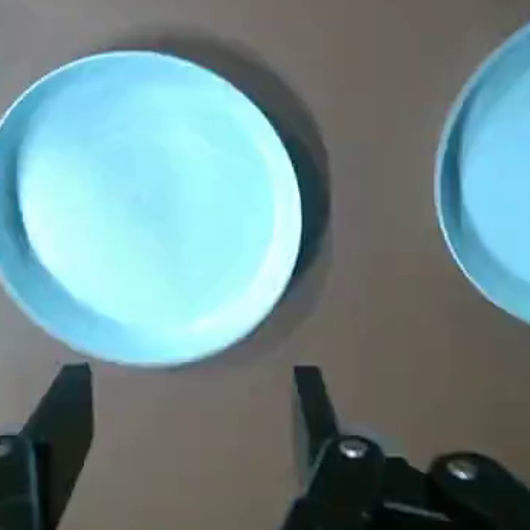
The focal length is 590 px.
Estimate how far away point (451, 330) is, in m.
0.369
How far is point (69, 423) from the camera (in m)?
0.126
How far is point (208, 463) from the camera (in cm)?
40.5
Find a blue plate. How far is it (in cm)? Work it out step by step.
Location: (141, 213)
Opposite edges: (140, 52), (140, 364)
Size in pixels = 364 - 52 = 312 px
Actual size ~ 19.2 cm
Distance = focal length * actual size / size in pixels = 590 * 19.2 / 312 = 36.3 cm
